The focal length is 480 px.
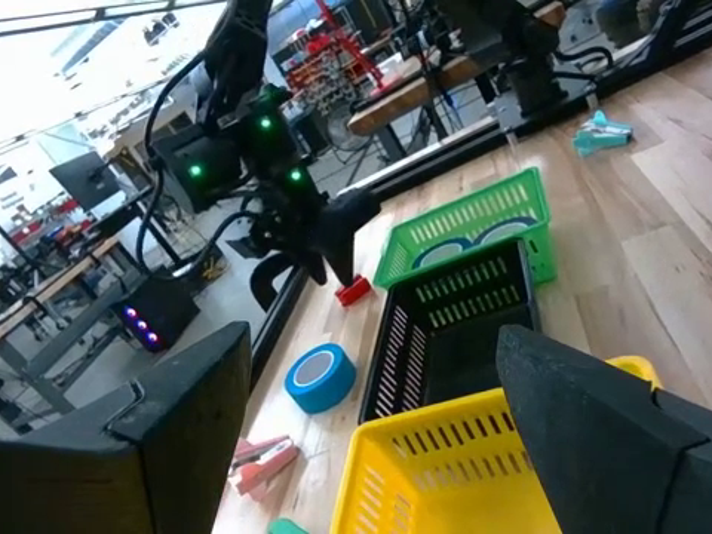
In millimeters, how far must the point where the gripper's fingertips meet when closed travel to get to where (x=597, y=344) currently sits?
255

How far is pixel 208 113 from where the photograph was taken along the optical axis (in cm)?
43.4

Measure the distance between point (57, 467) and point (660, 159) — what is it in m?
0.533

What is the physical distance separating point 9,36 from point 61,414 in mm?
2757

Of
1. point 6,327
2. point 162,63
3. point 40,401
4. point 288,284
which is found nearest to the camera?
point 288,284

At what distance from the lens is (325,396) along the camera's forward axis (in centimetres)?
40.3

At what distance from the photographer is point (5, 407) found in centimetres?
319.6

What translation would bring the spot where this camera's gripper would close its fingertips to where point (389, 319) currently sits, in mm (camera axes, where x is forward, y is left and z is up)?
(264, -20, -21)

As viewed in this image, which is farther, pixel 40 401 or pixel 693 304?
pixel 40 401

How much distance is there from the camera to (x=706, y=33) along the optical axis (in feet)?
2.033

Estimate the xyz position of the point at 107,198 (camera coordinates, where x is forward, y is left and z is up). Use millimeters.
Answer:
(3524, 1869, 519)

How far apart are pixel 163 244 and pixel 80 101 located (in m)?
1.424

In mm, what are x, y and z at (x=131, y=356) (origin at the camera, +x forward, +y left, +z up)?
(3431, 1646, -657)

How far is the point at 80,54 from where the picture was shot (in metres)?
3.992

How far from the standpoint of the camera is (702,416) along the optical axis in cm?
6.6

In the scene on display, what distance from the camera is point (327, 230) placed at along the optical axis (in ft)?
1.545

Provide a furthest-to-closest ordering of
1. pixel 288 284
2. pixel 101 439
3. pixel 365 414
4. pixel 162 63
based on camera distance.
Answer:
pixel 162 63 → pixel 288 284 → pixel 365 414 → pixel 101 439

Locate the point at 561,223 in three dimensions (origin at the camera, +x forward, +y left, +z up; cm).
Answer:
(45.7, -19.2, 4.1)

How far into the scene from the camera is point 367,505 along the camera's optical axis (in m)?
0.253

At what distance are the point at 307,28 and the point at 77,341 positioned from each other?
2.967 metres

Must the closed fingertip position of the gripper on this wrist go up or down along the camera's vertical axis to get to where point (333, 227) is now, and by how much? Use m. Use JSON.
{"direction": "up", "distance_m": 0.058}

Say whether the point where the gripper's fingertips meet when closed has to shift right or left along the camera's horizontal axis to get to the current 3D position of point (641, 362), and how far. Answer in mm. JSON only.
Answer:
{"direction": "right", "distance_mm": 121}

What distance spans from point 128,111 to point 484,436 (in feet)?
15.489

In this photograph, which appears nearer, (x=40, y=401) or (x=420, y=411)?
(x=420, y=411)

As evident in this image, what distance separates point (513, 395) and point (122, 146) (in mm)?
4722

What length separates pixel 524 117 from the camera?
2.264 feet
